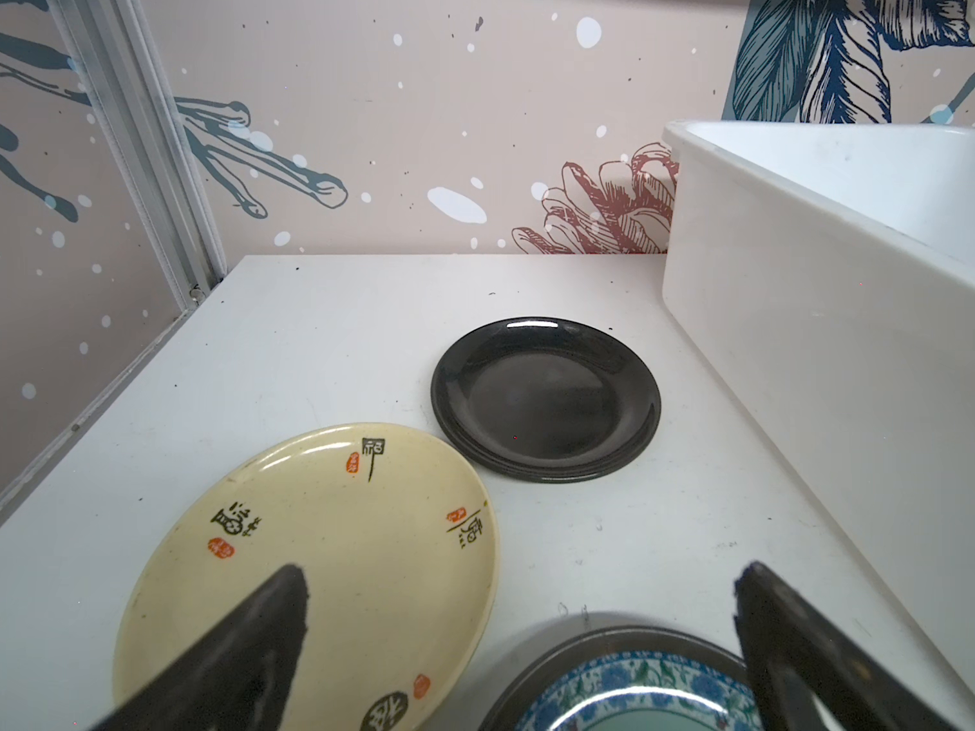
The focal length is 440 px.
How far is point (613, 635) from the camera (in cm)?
17.4
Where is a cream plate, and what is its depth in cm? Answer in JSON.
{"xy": [361, 501], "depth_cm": 23.6}
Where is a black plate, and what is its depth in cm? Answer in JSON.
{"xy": [545, 397], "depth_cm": 29.9}
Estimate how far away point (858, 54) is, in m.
0.439
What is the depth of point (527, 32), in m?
0.400
